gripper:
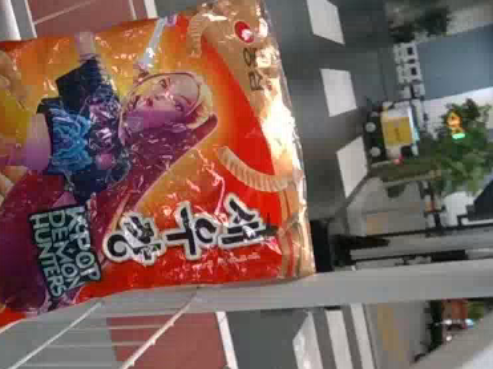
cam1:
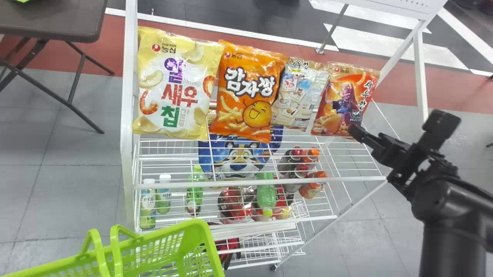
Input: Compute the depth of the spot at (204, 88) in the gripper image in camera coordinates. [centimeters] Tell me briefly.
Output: Roughly 28.1 cm from the viewpoint.
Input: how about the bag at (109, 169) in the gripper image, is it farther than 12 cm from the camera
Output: Yes.
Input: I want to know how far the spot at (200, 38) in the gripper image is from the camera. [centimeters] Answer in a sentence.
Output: That's 28.2 cm.
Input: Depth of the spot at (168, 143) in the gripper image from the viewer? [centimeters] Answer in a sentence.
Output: That's 27.7 cm.
